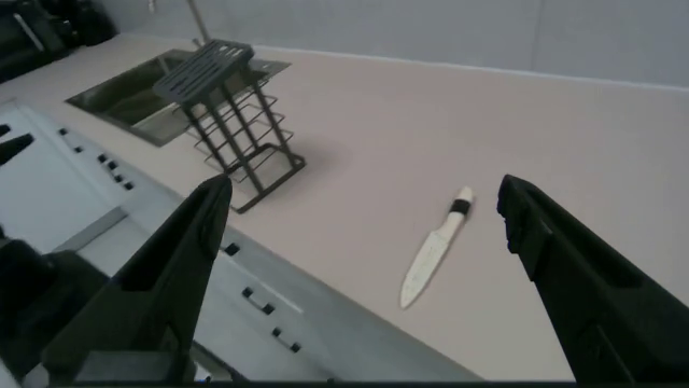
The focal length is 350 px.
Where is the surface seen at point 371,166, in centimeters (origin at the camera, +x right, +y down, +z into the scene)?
(4.2, -4.0, 51.4)

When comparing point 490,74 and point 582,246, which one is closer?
point 582,246

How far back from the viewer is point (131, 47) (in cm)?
131.6

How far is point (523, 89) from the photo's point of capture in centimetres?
56.0

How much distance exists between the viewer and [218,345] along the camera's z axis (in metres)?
1.188

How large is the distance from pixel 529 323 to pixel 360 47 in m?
0.723

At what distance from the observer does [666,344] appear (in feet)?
0.204

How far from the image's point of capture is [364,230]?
439 mm

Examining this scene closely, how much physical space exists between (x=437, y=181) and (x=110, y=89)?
104.3 centimetres

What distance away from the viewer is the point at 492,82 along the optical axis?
23.46 inches

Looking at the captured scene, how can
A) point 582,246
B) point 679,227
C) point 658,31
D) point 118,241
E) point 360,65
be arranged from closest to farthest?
1. point 582,246
2. point 679,227
3. point 658,31
4. point 360,65
5. point 118,241

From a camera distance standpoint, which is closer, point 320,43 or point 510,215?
point 510,215

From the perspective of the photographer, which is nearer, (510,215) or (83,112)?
(510,215)

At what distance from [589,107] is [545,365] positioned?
38.1 cm

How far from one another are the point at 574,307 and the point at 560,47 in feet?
2.225

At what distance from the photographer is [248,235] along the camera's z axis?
48.2cm

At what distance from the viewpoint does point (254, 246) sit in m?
0.495

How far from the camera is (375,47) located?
2.712 ft

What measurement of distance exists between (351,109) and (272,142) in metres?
0.152

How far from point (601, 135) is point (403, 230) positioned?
29.3cm

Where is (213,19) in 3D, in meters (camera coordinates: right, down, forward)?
(-0.415, -0.559, 1.127)

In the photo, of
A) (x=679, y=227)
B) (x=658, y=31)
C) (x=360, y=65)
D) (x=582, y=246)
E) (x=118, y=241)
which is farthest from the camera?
(x=118, y=241)

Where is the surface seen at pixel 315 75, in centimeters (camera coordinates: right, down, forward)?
(-5.8, -25.5, 76.3)
